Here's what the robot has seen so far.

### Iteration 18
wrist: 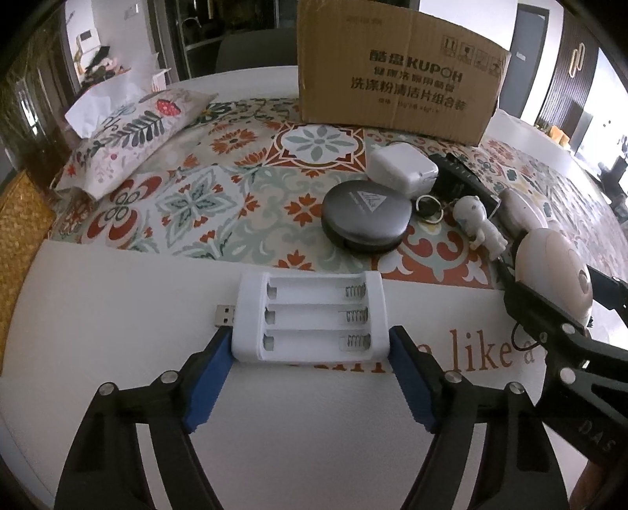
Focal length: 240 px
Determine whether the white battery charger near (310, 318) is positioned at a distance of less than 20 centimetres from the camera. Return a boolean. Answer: true
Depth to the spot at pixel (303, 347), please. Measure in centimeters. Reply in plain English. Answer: From the viewpoint of this photo, the spot at pixel (303, 347) is 11.3 centimetres away.
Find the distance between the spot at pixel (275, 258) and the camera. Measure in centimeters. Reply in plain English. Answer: The camera is separated from the spot at pixel (275, 258) by 14.7 centimetres.
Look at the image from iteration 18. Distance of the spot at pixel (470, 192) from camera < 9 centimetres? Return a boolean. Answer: false

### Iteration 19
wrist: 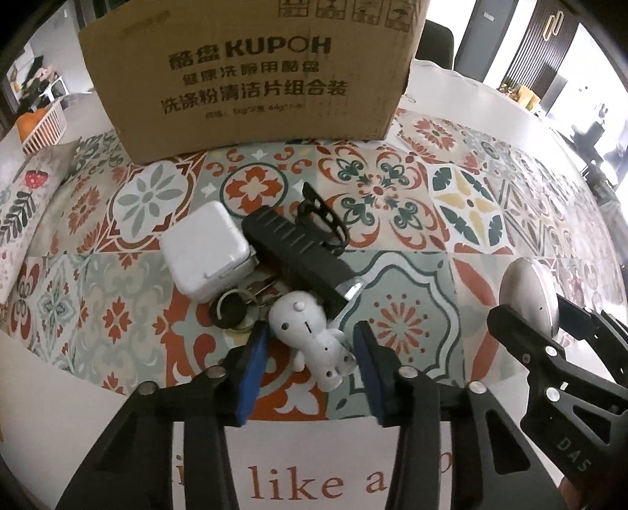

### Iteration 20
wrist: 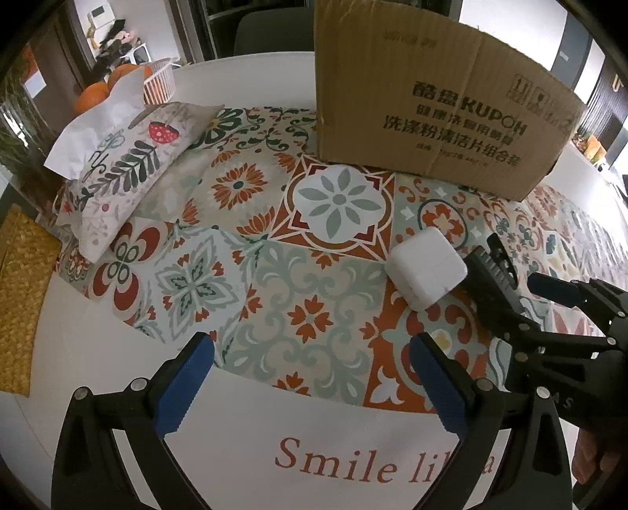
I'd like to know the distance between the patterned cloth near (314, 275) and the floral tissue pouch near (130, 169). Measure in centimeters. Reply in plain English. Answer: From the patterned cloth near (314, 275) to the floral tissue pouch near (130, 169) it is 20.6 centimetres.
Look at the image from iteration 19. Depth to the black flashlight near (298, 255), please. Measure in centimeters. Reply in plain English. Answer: The distance between the lens and the black flashlight near (298, 255) is 11.6 centimetres.
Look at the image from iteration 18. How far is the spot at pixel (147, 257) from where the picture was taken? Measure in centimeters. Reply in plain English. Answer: From where the picture was taken, the spot at pixel (147, 257) is about 14.8 centimetres away.
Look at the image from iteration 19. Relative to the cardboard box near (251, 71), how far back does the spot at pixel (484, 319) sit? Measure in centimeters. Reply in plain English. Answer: Subtracting the depth of the cardboard box near (251, 71) from that of the spot at pixel (484, 319) gives 2.2 centimetres.
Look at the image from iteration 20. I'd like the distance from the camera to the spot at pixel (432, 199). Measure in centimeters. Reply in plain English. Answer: Along the camera's viewing axis, the spot at pixel (432, 199) is 19.3 centimetres out.
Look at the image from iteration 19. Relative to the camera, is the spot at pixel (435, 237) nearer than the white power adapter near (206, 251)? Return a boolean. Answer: false
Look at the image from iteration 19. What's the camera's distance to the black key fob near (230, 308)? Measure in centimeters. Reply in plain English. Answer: The black key fob near (230, 308) is at a depth of 12.5 centimetres.
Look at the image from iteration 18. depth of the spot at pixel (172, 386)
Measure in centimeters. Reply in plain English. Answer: The distance between the lens and the spot at pixel (172, 386) is 6.5 centimetres.
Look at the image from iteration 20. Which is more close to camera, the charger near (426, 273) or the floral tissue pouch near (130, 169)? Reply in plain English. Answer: Between the charger near (426, 273) and the floral tissue pouch near (130, 169), the one more in the foreground is the charger.
